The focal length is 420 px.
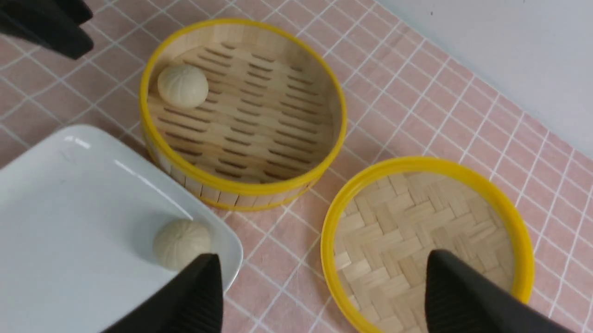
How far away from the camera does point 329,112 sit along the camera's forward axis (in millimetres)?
509

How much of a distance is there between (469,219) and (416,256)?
7.4 centimetres

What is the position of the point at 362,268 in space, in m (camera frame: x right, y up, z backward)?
(0.064, -0.106, -0.472)

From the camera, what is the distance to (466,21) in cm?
60.9

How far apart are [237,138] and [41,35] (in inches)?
8.69

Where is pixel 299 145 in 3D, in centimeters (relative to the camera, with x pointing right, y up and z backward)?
(-0.7, 3.3, -49.3)

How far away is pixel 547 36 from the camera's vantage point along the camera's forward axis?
556 millimetres

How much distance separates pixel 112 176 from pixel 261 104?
0.605 ft

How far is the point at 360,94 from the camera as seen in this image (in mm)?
584

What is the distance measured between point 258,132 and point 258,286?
6.78 inches

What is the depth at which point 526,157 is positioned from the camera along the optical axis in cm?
61.7

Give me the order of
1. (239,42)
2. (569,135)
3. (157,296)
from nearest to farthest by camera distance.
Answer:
(157,296) < (239,42) < (569,135)

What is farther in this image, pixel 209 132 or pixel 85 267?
pixel 209 132

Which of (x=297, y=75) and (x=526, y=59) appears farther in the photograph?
(x=526, y=59)

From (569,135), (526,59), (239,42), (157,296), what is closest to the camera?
(157,296)

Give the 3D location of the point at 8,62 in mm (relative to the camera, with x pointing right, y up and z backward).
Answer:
(-328, 124, -464)

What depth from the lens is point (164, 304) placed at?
0.087m

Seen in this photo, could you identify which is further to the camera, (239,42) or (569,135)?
(569,135)

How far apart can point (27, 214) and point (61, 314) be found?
0.104m

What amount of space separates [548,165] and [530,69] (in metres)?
0.143

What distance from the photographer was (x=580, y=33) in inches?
20.81

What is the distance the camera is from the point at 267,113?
0.501 metres

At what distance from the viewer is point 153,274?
0.414 meters
